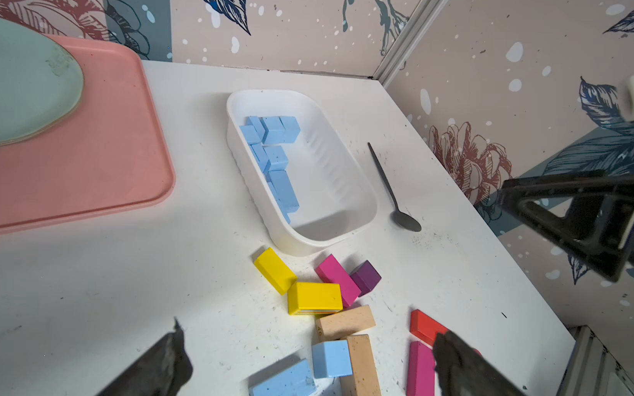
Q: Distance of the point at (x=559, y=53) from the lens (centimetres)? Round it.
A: 51 cm
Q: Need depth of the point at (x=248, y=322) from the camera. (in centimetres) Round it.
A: 28 cm
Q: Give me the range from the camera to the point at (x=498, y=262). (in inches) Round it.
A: 21 in
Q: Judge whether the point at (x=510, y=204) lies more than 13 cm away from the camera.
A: Yes
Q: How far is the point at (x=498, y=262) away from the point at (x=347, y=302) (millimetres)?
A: 395 mm
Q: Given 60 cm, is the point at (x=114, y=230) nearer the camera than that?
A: Yes
